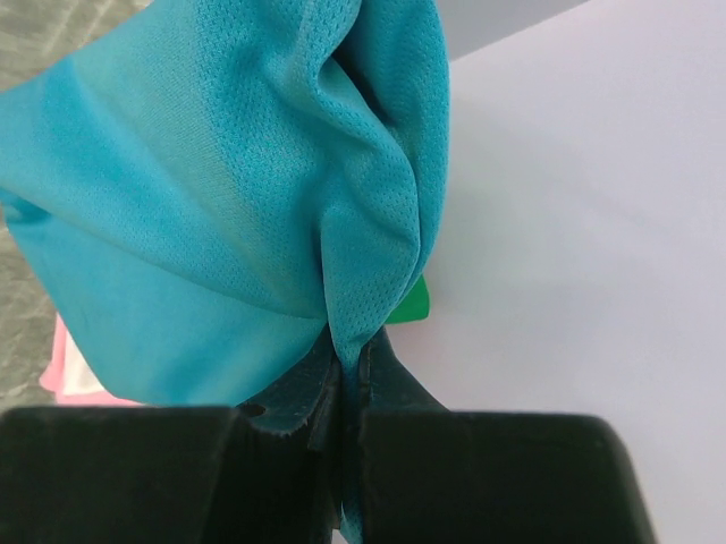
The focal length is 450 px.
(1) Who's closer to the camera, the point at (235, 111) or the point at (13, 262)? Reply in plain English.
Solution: The nearer to the camera, of the point at (235, 111) and the point at (13, 262), is the point at (235, 111).
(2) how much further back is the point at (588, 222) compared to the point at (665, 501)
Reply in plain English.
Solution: Relative to the point at (665, 501), the point at (588, 222) is further back by 2.2in.
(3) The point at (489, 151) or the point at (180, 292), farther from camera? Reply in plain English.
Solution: Of the two, the point at (489, 151) and the point at (180, 292), the farther is the point at (489, 151).
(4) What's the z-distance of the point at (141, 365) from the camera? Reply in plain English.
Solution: The point at (141, 365) lies at roughly 6.7in from the camera.
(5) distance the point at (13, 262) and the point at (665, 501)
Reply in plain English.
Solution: Taking depth into account, the point at (13, 262) and the point at (665, 501) are 19.6in apart.
